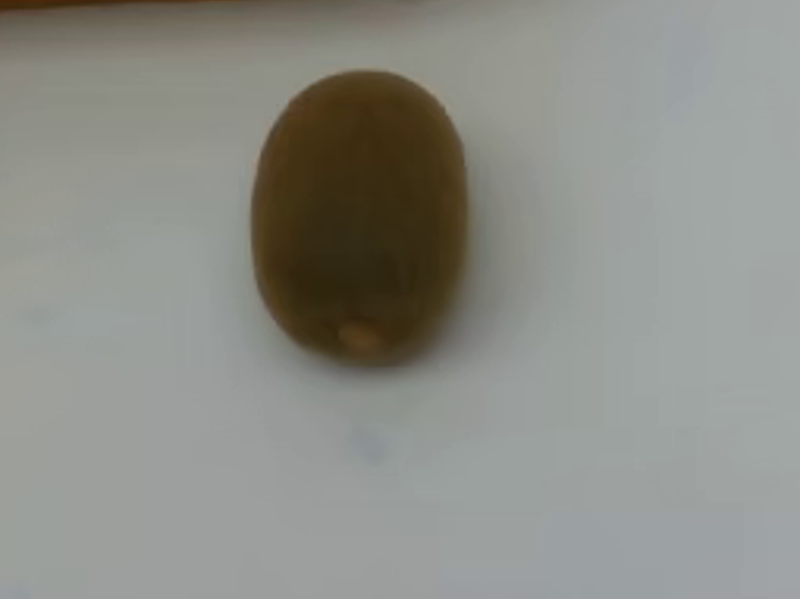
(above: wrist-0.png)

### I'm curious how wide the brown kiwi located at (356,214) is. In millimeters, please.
52

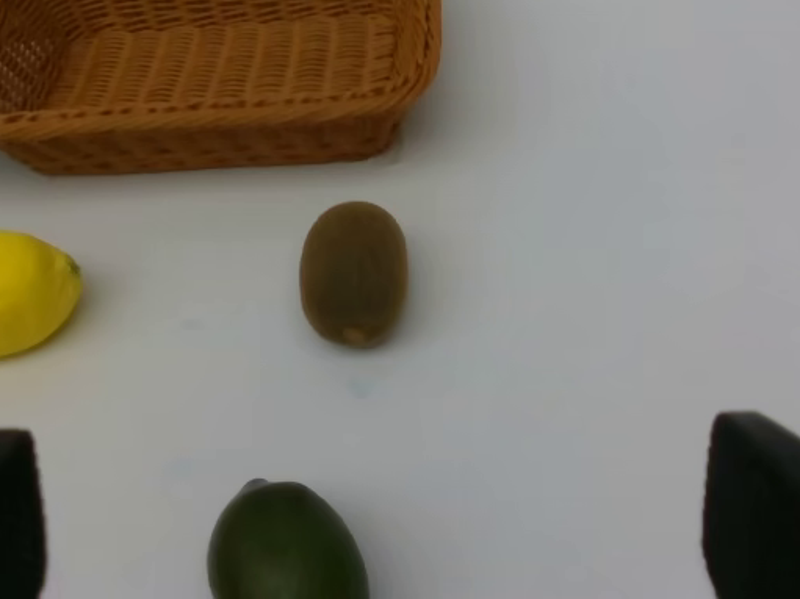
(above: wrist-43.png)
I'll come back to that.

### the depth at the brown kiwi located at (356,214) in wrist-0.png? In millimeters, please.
444

